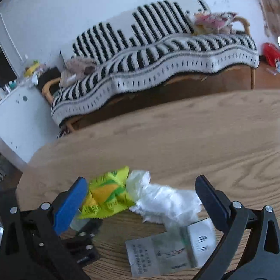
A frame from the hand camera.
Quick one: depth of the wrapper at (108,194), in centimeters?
15.0 centimeters, roughly.

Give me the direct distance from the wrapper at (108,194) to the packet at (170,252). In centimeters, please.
approx 10.6 centimeters

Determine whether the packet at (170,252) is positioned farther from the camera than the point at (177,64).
no

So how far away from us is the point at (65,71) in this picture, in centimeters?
The point at (65,71) sits about 103.3 centimeters away.

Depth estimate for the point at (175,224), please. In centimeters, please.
The camera is 12.6 centimeters from the point at (175,224).

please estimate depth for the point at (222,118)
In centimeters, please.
The depth is 22.1 centimeters.

